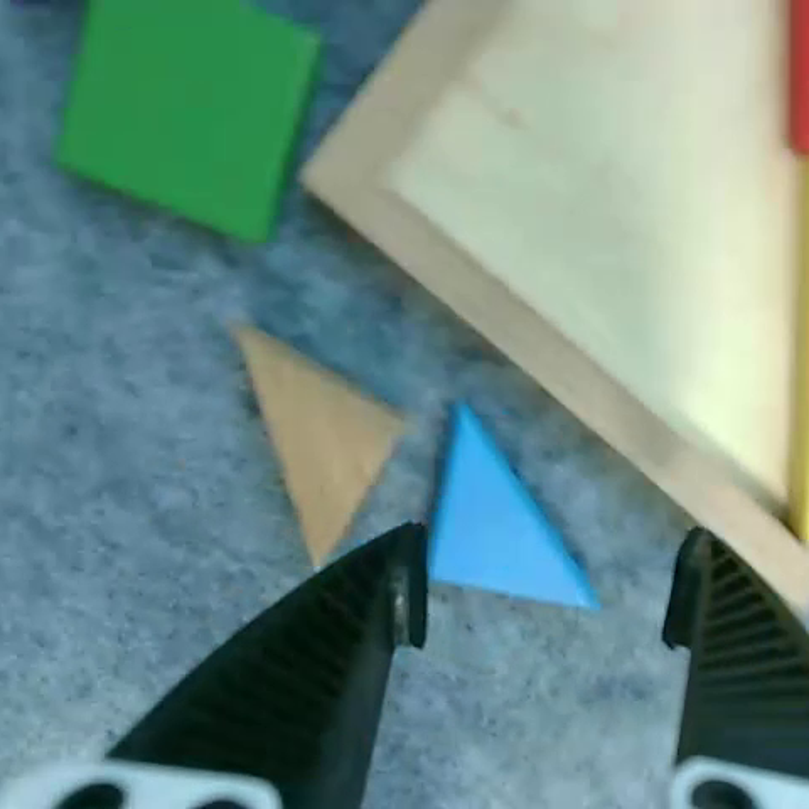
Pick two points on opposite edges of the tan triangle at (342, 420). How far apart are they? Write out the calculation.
Actual span ≈ 2.2 cm
Endpoints: (272, 445), (386, 405)
Span in pixels = √((386 − 272)² + (445 − 405)²) = 121 px
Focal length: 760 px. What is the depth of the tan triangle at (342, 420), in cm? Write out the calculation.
Depth = focal length × actual span ÷ span in pixels = 760 × 2.2 ÷ 121 = 13.8 cm
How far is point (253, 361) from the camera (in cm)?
13.6
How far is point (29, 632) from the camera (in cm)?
15.7
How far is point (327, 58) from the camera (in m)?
0.128
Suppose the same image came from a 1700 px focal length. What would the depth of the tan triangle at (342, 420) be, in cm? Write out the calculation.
Depth = focal length × actual span ÷ span in pixels = 1700 × 2.2 ÷ 121 = 30.9 cm
